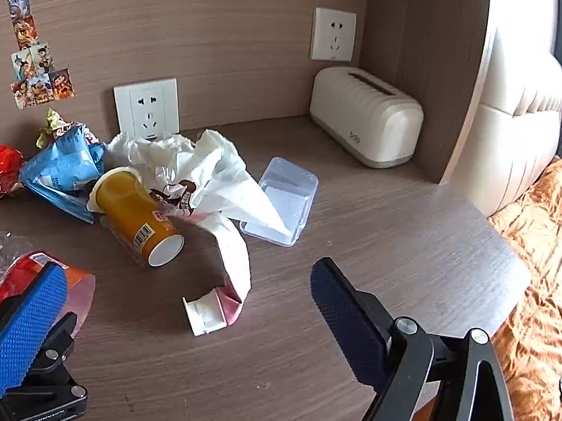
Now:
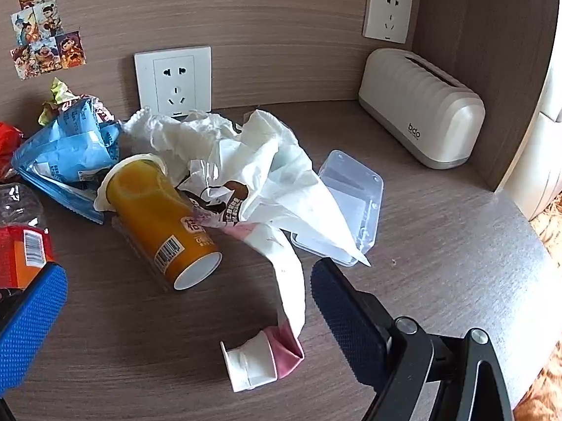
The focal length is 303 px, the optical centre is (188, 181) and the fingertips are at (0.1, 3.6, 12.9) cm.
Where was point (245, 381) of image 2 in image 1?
[202, 324]
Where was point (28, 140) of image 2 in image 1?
[32, 159]
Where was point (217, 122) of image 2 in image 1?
[179, 140]
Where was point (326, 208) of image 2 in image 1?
[255, 197]
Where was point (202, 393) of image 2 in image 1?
[173, 340]
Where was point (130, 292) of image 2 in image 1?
[116, 272]
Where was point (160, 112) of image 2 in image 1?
[136, 134]
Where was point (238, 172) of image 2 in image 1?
[189, 174]
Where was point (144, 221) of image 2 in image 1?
[124, 216]
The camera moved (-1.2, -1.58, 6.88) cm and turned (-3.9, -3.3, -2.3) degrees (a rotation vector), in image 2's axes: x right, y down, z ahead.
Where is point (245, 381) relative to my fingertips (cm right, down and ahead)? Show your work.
Match in image 1: (202, 324)
Lens distortion: too large to triangulate
Depth ~ 12.5 cm
Right of the camera ~ 2.9 cm
Down from the camera ~ 10.0 cm
Offset = (right, down, depth) - fingertips = (2.9, 10.0, 12.5) - (0.1, 3.6, 12.9) = (2.8, 6.4, -0.4) cm
Between the fingers? no
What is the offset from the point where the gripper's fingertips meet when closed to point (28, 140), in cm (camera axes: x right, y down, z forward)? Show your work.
Match in image 1: (32, 159)
Lens distortion: large, but it has little effect on this depth
Without the rotation = (32, 159) rotated by (3.9, 3.3, 2.3) degrees = (54, 133)
Shift in x = 54 - 28 = 26 px
Pixels from centre = 54 - 188 = -134 px
Depth = (focal length * move right - pixels from centre * move ahead) / shift = (303 * (-1.2) - (-134) * 6.88) / 26 = (-363.6 - (-921.92)) / 26 = 558.32 / 26 = 21.5 cm
Right of the camera ~ -12.8 cm
Down from the camera ~ -3.3 cm
Offset = (right, down, depth) - fingertips = (-12.8, -3.3, 21.5) - (0.1, 3.6, 12.9) = (-12.9, -6.9, 8.6) cm
Between the fingers? no
